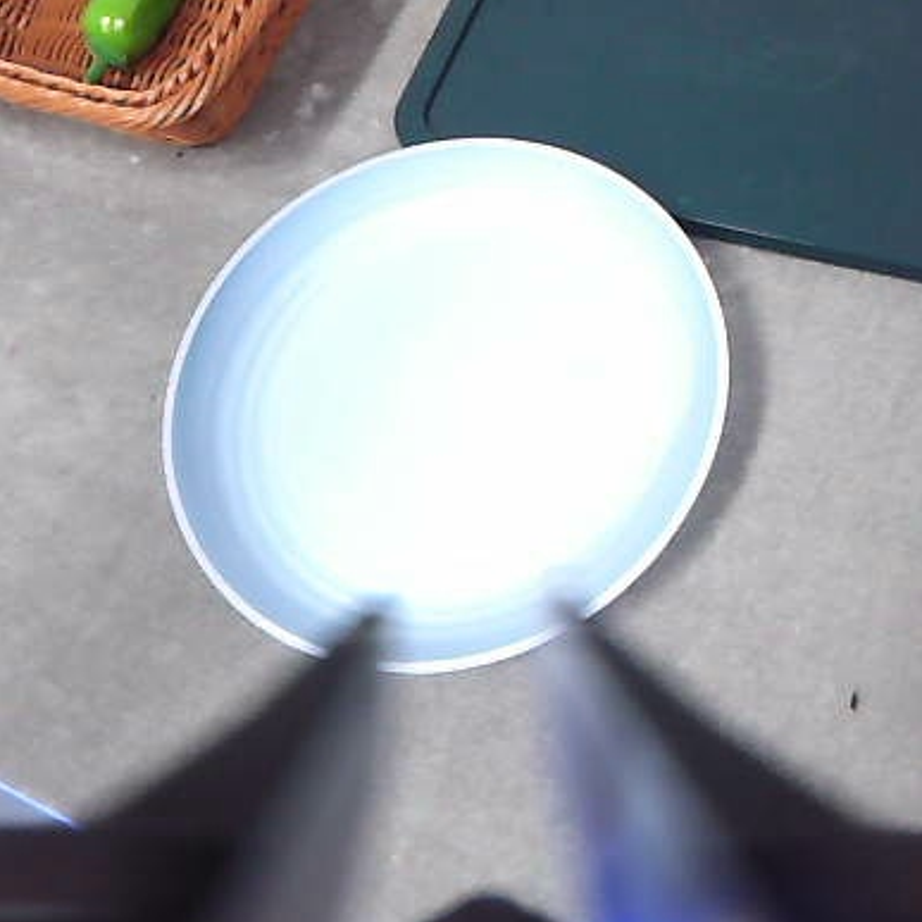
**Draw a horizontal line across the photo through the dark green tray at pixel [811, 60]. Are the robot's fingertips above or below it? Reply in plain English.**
In the photo, the robot's fingertips are below the dark green tray at pixel [811, 60].

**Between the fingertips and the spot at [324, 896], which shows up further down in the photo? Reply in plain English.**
The spot at [324, 896] is further down in the photo.

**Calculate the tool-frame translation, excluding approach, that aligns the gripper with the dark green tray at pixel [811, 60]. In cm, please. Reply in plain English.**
Roughly 12.8 centimeters to the right and 4.9 centimeters up.

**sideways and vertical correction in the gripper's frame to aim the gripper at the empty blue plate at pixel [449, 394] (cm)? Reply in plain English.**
To line the gripper up with the empty blue plate at pixel [449, 394] in its own frame, it should move 0.9 centimeters to the left and 6.3 centimeters down.

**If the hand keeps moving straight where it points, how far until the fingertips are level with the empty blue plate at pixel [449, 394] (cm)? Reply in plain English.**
26.3 centimeters more.

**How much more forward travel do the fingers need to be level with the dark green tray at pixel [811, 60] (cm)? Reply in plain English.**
Looks like 32.4 centimeters.

